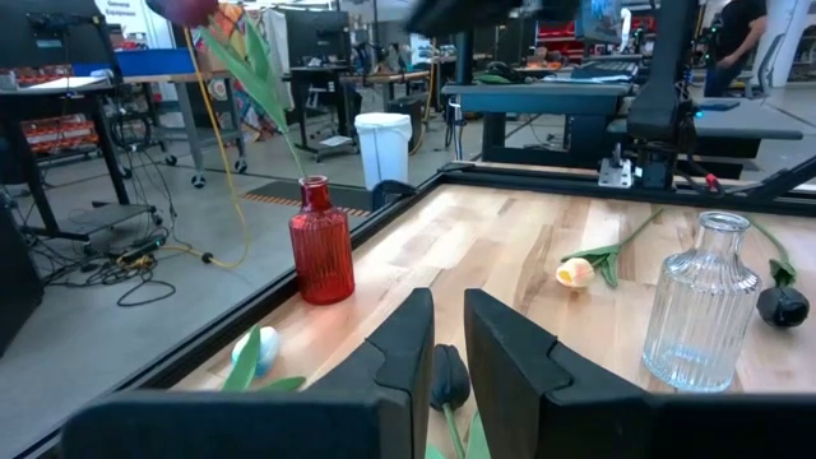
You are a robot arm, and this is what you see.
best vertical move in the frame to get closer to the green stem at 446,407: down
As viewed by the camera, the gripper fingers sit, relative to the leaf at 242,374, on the right.
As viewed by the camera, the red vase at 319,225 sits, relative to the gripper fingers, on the left.
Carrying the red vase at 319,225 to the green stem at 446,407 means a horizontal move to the right in the frame.
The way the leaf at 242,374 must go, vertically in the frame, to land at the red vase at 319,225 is up.
